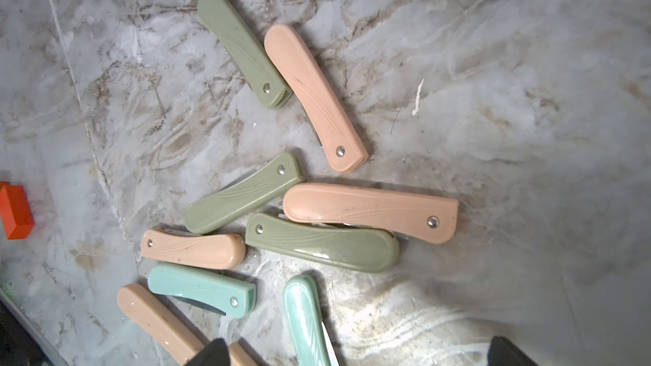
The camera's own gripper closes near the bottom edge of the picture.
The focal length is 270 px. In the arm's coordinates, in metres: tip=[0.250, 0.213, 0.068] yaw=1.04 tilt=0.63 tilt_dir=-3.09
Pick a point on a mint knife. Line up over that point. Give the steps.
Mint knife: at (314, 355)
Where the gripper would land: (397, 306)
Gap right in the image ~ -0.046 m
Gap up in the image ~ -0.028 m
Image right, in the arm's axes = (cos(yaw), sin(yaw)) = (cos(1.04), sin(1.04)) = (0.506, 0.862)
Image up, in the arm's axes = (-sin(yaw), cos(yaw)) = (-0.862, 0.506)
Move = gap right * image right + gap up * image up = -0.046 * (0.506, 0.862) + (-0.028) * (-0.862, 0.506) = (0.001, -0.054) m
Goal = tip + move = (0.250, 0.213) + (0.001, -0.054) = (0.251, 0.159) m
Length of the move = sqrt(0.001**2 + (-0.054)**2) = 0.054 m
Lined up already (within 0.02 m)? 0.054 >= 0.02, so no
